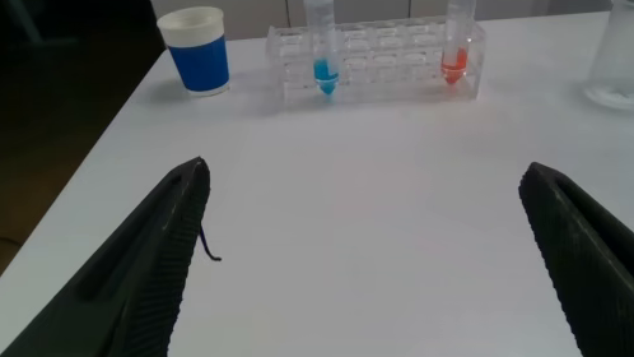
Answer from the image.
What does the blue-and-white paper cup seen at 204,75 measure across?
0.065 meters
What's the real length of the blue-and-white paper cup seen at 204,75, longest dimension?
0.109 meters
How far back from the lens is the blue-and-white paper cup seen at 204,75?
0.505 meters
